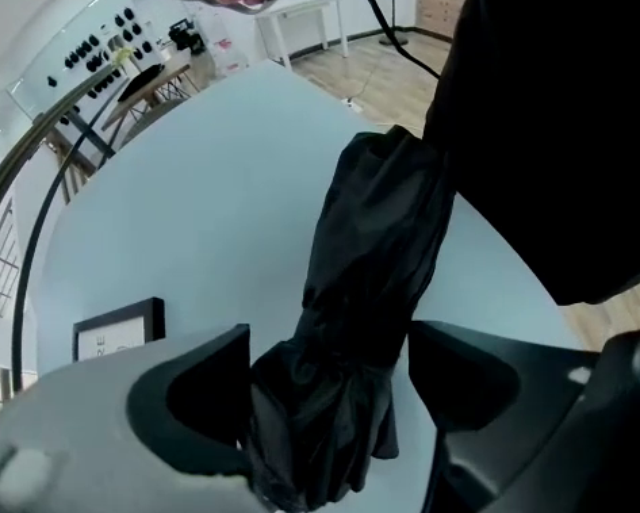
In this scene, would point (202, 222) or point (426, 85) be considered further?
point (426, 85)

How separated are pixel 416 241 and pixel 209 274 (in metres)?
0.174

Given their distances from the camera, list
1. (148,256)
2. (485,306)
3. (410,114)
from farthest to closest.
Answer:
(410,114) > (148,256) > (485,306)

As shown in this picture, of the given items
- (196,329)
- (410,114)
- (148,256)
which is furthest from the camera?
(410,114)

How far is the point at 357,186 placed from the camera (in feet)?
0.349

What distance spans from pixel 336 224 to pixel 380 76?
2209 millimetres

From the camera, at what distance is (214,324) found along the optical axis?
162mm

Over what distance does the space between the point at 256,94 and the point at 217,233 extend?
0.952ft

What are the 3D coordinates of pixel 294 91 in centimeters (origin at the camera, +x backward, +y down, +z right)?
(-27.3, -27.3, -4.6)

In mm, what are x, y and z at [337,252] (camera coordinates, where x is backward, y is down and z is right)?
(-104, -2, 9)

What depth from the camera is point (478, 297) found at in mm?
134

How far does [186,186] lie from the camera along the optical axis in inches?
9.10

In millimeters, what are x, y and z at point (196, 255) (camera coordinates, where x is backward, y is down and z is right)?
(-188, 1, -123)

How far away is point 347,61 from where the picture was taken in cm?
164.9

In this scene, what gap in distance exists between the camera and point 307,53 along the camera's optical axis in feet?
6.035

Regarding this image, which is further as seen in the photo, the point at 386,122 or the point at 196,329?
the point at 386,122

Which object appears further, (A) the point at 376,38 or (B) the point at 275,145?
(A) the point at 376,38

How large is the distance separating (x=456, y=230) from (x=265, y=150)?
226 millimetres

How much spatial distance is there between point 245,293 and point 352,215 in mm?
114

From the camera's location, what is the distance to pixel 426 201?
10.2cm

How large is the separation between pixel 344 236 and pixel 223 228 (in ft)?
0.468

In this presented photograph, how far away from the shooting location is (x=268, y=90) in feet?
0.958

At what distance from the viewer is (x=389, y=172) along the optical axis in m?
0.103
